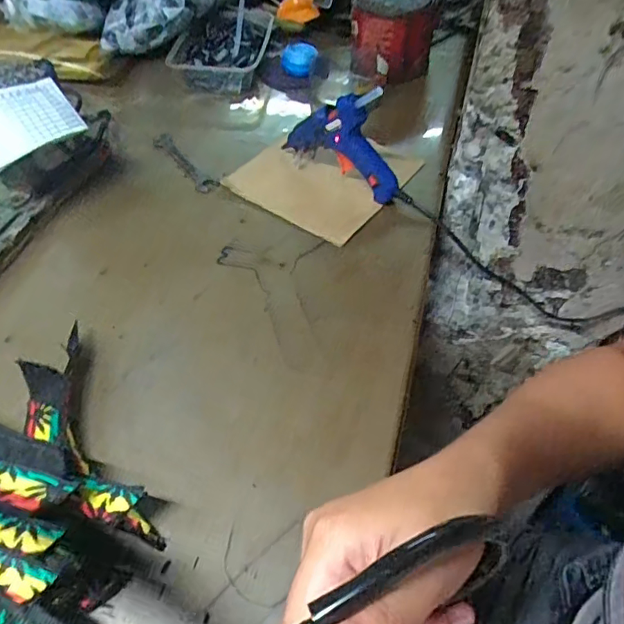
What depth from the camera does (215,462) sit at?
0.365 metres

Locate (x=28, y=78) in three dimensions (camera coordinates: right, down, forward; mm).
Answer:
(-269, -222, 494)

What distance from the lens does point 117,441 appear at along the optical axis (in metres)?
0.377

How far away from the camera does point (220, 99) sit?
0.692 meters

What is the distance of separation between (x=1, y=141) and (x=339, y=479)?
41.6cm

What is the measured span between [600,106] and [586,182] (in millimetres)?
65

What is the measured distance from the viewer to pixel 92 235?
51.4cm

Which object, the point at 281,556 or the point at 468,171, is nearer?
the point at 281,556

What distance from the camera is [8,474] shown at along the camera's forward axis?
1.021ft

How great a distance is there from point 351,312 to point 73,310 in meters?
0.242

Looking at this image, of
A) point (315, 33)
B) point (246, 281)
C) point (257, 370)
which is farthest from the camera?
point (315, 33)

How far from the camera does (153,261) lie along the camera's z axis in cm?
49.9

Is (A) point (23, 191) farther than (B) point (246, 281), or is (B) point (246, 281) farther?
(A) point (23, 191)

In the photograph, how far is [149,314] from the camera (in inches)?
17.88

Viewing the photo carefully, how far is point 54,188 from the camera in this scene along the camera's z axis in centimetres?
52.5

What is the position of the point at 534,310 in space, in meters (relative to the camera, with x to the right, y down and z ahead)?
(0.232, -0.002, 0.543)

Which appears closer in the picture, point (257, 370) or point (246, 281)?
point (257, 370)

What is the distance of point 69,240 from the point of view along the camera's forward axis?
0.505 m

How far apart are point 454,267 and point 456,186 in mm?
89

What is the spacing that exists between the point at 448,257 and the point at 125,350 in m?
0.355

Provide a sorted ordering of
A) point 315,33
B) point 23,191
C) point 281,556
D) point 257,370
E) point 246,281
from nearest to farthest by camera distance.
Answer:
point 281,556 → point 257,370 → point 246,281 → point 23,191 → point 315,33

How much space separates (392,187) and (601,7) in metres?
0.227

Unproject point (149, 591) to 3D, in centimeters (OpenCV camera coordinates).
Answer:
(-9.8, 17.0, 31.6)
